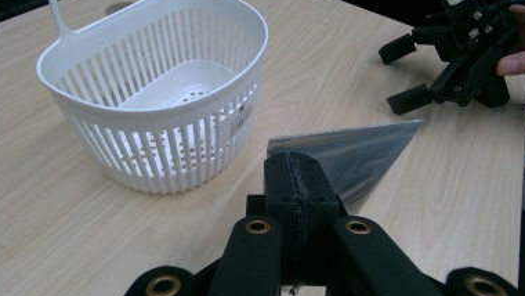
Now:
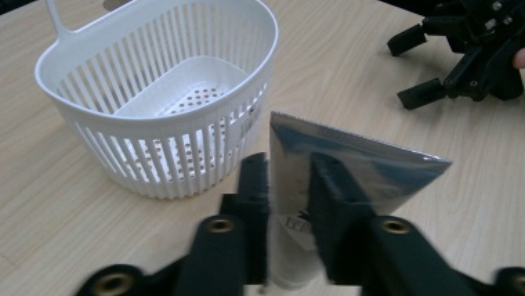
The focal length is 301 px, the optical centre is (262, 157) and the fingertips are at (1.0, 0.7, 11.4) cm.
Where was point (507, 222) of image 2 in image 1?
[491, 222]
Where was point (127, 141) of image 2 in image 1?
[123, 136]
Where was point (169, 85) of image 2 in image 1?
[166, 86]
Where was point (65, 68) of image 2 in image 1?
[66, 65]
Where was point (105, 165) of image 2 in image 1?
[101, 160]
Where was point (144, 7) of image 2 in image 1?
[143, 11]
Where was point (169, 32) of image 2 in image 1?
[167, 36]
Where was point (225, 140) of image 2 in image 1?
[216, 137]
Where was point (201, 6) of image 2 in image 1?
[197, 12]
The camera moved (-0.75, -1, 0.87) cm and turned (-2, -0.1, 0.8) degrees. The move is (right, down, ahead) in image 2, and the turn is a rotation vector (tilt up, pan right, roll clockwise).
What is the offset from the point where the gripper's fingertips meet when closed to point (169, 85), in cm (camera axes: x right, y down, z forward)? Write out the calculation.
Same point in image 1: (166, 86)
Lens distortion: small
With the camera's turn undone = (166, 86) rotated by (2, 0.1, -0.8) degrees = (165, 76)
Shift in y = 76 - 85 = -9 px, too small to triangulate
Depth by eye ~ 28.3 cm
Right of the camera = (x - centre x) * depth / focal length = (169 - 262) * 28.3 / 301 = -8.7 cm
Down from the camera = (y - centre y) * depth / focal length = (85 - 157) * 28.3 / 301 = -6.8 cm
From the fingertips = (right, down, depth) - fingertips = (-8.7, -6.8, 28.3) - (1.0, 0.7, 11.4) = (-9.7, -7.5, 16.9) cm
If I closed now, would that point be between the fingertips? no
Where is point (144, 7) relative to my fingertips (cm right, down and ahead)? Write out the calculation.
Same point in image 1: (143, 11)
Lens distortion: small
With the camera's turn undone = (143, 11) rotated by (2, 0.1, -0.8) degrees = (139, 0)
Shift in y = 0 - 7 = -7 px, too small to triangulate
Depth by eye ~ 22.3 cm
Right of the camera ~ -8.9 cm
Down from the camera ~ -11.2 cm
From the fingertips = (right, down, depth) - fingertips = (-8.9, -11.2, 22.3) - (1.0, 0.7, 11.4) = (-9.9, -11.9, 10.9) cm
If I closed now, would that point be between the fingertips? no
